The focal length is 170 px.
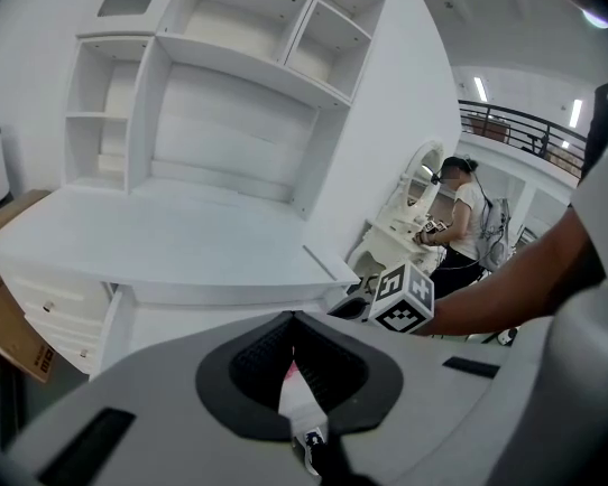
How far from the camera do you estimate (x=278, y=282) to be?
0.361 metres

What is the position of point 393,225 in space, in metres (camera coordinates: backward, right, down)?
(-1.256, 0.701, -0.128)

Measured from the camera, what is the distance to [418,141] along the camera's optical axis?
110.9 cm

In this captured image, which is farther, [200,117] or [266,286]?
[200,117]

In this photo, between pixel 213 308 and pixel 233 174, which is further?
pixel 233 174

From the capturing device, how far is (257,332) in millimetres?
76

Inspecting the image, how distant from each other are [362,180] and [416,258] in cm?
66.9

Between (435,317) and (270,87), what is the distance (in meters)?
0.912

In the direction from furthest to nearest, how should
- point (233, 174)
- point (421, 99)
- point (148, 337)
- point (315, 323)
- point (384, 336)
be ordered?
point (421, 99)
point (233, 174)
point (148, 337)
point (315, 323)
point (384, 336)

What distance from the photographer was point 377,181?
114.2 cm

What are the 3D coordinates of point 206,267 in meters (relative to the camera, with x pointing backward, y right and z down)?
(-0.312, -0.196, 0.052)

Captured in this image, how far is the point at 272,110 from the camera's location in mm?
618

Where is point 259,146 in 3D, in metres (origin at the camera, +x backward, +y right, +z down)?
(-0.690, -0.200, -0.447)

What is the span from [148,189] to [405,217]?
1712mm

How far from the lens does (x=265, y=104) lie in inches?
23.34

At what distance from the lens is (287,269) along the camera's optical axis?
1.357 feet

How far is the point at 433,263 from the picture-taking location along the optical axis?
1419mm

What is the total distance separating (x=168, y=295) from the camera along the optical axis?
30.6 centimetres

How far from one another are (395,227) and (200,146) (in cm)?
136.8

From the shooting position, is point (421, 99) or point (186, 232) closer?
point (186, 232)

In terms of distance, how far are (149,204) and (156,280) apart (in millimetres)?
323

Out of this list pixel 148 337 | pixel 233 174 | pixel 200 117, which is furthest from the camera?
pixel 233 174

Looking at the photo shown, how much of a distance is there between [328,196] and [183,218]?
0.819 meters
